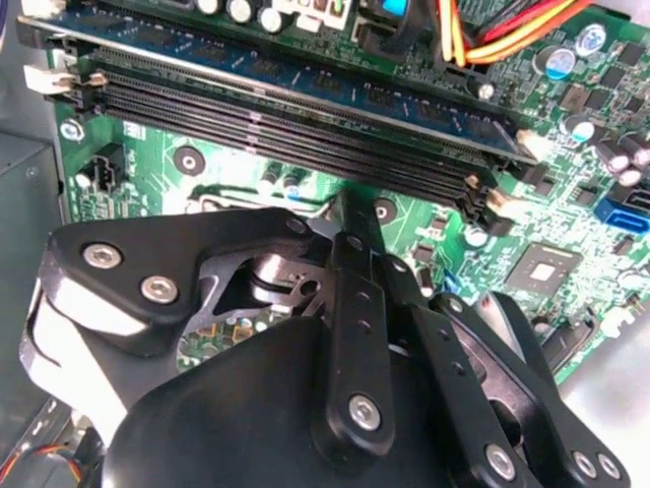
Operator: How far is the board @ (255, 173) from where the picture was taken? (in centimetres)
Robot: 15.1 centimetres.
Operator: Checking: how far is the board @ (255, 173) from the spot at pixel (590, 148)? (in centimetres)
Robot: 11.7 centimetres.
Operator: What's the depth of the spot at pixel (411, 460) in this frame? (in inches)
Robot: 2.7 inches.
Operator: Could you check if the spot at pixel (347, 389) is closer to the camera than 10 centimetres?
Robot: Yes.
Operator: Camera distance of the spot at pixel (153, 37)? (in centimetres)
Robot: 10.7 centimetres.
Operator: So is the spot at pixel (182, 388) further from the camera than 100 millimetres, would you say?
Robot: No.
